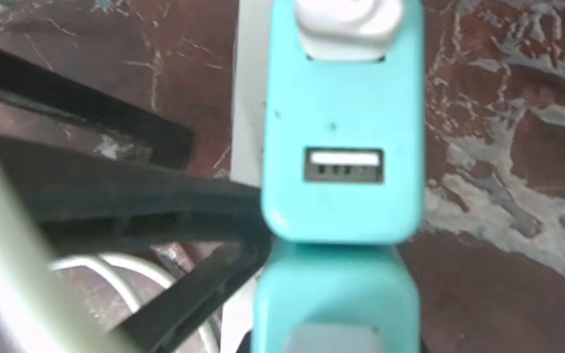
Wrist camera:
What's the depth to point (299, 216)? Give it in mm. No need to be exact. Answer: approx. 70 mm
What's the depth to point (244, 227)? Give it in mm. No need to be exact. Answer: approx. 103 mm
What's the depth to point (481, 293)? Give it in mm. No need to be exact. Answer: approx. 133 mm
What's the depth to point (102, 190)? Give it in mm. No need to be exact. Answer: approx. 70 mm
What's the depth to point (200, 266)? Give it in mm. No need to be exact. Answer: approx. 107 mm
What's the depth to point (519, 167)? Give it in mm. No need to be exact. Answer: approx. 129 mm
